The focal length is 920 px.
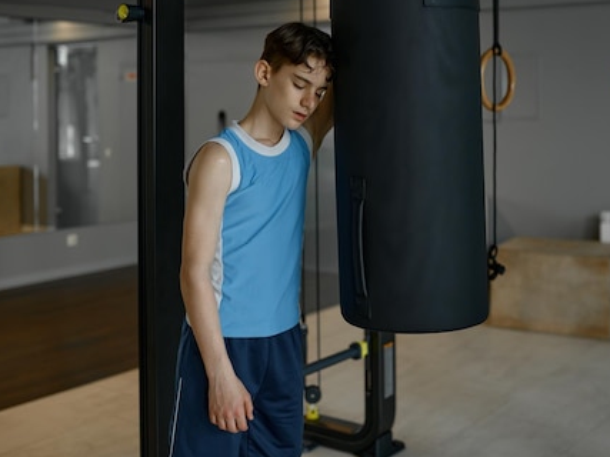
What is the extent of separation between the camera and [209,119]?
9323mm

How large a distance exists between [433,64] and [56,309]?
577 centimetres

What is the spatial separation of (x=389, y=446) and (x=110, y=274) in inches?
208

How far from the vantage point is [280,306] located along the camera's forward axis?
2059 millimetres

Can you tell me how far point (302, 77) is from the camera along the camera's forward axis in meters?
1.87

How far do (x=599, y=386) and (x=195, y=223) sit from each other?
3473 mm

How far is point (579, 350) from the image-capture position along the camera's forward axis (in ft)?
18.0

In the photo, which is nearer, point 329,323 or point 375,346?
point 375,346

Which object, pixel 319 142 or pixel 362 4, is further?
pixel 319 142

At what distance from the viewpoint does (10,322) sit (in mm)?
6557

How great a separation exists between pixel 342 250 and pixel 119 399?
10.1 ft

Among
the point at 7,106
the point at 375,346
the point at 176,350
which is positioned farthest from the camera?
the point at 7,106

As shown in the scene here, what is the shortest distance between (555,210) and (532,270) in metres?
1.21

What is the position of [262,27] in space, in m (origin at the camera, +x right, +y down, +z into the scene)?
(-0.40, -1.90, 8.74)

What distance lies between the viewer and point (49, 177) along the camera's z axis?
8.54 m

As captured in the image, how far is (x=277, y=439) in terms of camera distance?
2138mm

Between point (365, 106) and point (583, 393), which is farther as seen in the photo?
point (583, 393)

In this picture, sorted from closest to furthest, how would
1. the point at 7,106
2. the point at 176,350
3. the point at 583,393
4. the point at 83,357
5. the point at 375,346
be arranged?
the point at 176,350 → the point at 375,346 → the point at 583,393 → the point at 83,357 → the point at 7,106

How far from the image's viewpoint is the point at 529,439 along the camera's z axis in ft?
13.0

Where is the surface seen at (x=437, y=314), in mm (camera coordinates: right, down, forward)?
(257, 167, 1766)

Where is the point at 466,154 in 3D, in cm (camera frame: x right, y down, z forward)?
(31, -14, 177)

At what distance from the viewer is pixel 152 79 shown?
2.42 m

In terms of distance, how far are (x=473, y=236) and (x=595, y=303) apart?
428 cm
